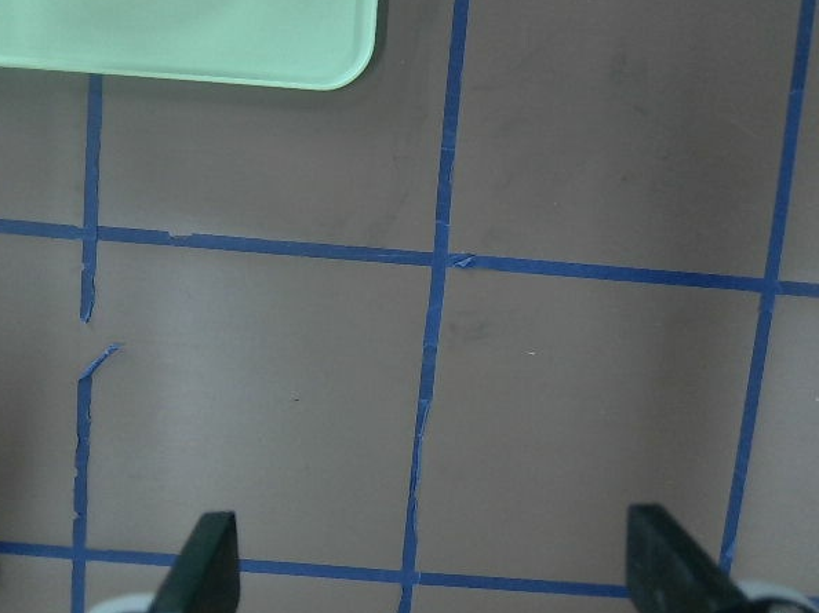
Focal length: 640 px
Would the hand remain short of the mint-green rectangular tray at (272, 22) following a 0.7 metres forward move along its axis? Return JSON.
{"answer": false}
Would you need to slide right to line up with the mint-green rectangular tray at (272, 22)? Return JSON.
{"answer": false}
